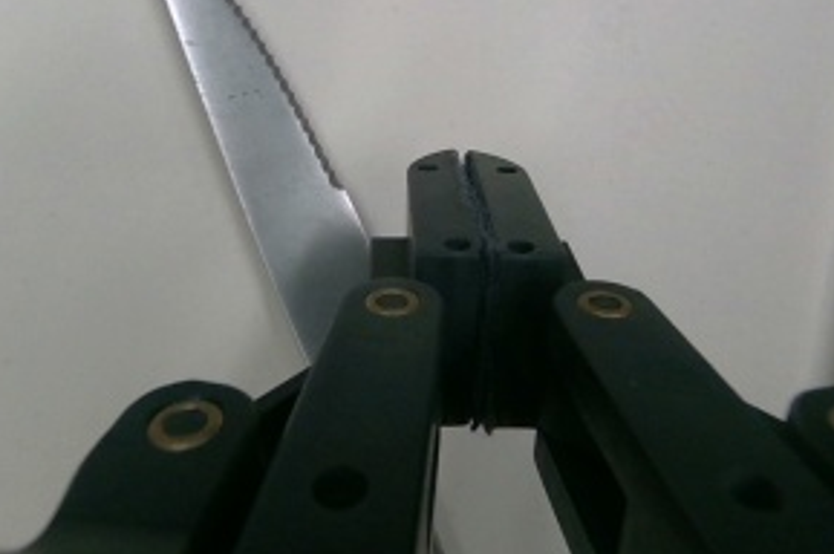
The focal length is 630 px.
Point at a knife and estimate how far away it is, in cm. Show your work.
Location: (298, 206)
Endpoints: (215, 126), (292, 93)
Span in the image = sqrt((292 - 215)**2 + (126 - 93)**2) = 84 px
Physical span ~ 1.7 cm
Depth = focal length * physical span / span in the image = 630 * 1.7 / 84 = 12.8 cm
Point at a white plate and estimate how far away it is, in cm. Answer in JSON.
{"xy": [662, 38], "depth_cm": 14.9}
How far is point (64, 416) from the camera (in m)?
0.115
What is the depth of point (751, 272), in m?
0.144
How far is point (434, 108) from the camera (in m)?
0.137
